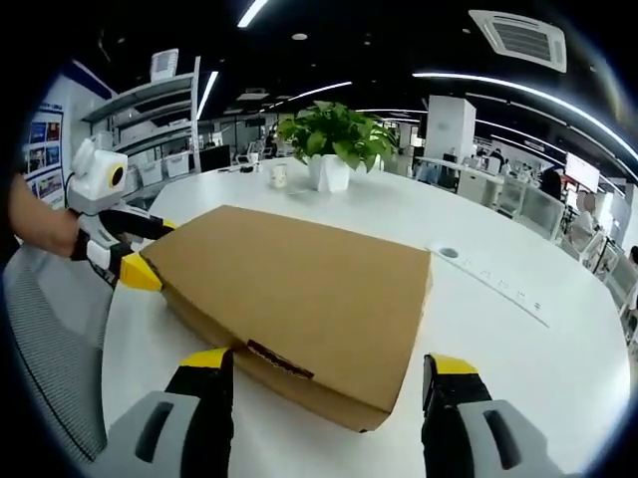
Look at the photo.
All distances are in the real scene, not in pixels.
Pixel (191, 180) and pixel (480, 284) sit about 56 in from each other.
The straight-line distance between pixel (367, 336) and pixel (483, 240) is 20 in.
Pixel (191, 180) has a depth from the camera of 40 in.
